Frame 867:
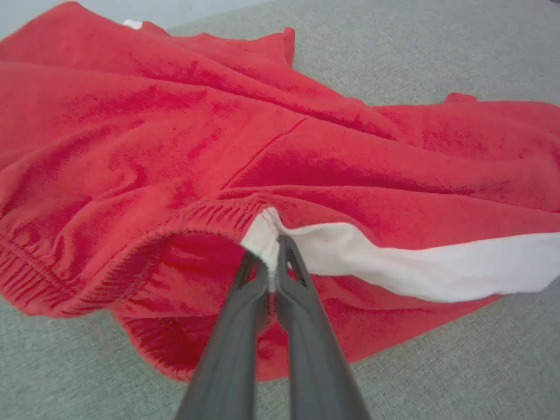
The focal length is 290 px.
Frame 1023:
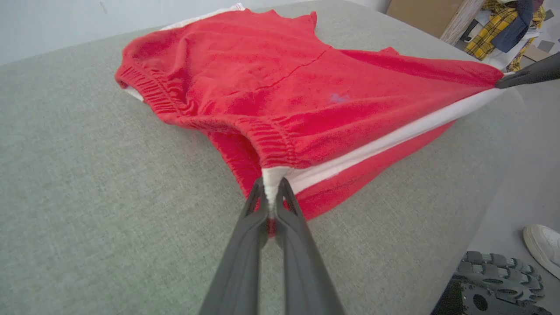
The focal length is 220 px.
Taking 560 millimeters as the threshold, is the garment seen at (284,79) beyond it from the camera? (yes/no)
no

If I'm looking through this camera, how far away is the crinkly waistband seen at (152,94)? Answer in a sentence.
From the viewpoint of this photo, the crinkly waistband seen at (152,94) is 181 millimeters away.

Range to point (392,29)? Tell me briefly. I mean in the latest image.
The depth at point (392,29) is 397 millimeters.

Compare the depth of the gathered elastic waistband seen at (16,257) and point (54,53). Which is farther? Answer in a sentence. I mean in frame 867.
Depth comparison of the gathered elastic waistband seen at (16,257) and point (54,53): the farther is point (54,53).

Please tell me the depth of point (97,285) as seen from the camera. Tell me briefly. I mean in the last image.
The camera is separated from point (97,285) by 115 millimeters.

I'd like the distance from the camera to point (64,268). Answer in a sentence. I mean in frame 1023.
From the look of it, point (64,268) is 116 millimeters from the camera.

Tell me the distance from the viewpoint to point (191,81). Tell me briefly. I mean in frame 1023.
The image puts point (191,81) at a depth of 204 millimeters.

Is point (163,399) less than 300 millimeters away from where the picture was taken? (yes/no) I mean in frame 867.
yes

